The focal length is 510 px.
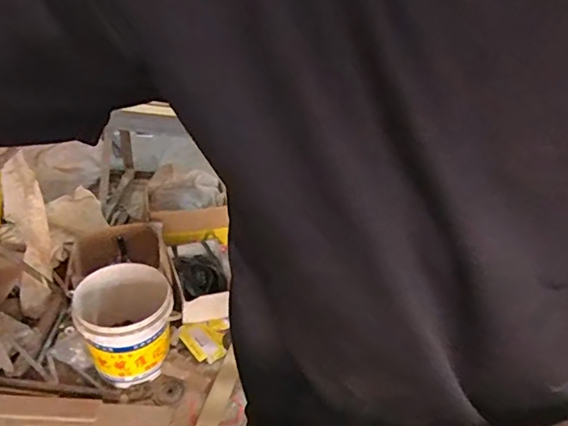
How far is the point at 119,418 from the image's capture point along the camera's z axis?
4.841ft

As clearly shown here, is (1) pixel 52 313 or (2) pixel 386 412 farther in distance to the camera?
(1) pixel 52 313

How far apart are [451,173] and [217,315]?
5.538 ft

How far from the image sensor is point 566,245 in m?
0.214

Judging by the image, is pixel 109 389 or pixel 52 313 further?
pixel 52 313

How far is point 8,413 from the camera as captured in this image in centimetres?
142.9

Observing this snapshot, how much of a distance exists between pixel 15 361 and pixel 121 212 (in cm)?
82.2

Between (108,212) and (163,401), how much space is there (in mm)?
907

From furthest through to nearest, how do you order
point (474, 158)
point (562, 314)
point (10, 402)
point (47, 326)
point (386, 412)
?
point (47, 326) → point (10, 402) → point (386, 412) → point (562, 314) → point (474, 158)

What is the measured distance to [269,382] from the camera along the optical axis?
401mm

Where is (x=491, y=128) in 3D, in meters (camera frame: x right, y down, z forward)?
(0.079, -0.032, 0.190)

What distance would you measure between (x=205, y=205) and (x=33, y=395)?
86.2cm

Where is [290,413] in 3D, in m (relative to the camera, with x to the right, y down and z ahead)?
(0.005, 0.158, 0.399)

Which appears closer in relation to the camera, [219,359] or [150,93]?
[150,93]

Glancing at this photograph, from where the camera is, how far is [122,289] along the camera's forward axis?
5.178ft

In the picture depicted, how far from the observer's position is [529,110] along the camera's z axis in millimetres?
185

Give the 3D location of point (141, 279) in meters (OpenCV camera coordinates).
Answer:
(-0.447, 0.209, 1.601)

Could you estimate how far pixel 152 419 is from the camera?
1492 mm

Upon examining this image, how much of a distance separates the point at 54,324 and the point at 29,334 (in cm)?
8.4

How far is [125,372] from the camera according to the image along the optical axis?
4.989ft

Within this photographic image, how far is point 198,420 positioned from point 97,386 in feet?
1.086

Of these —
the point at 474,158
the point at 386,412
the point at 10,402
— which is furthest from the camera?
the point at 10,402

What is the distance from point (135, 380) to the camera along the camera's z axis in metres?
1.557
